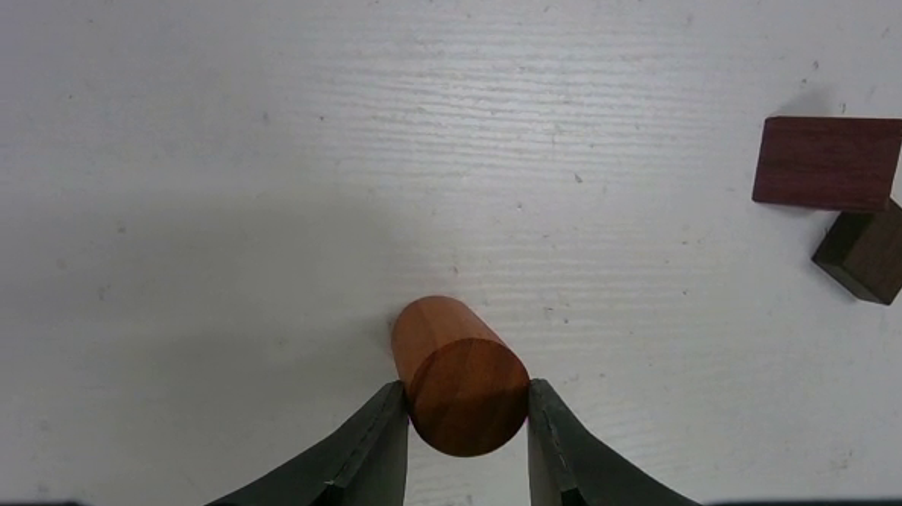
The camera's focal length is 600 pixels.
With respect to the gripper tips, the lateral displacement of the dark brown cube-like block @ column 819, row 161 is 115 millimetres right.
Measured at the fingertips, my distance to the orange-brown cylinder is 13 millimetres.
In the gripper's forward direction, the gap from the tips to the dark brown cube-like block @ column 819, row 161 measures 85 millimetres.
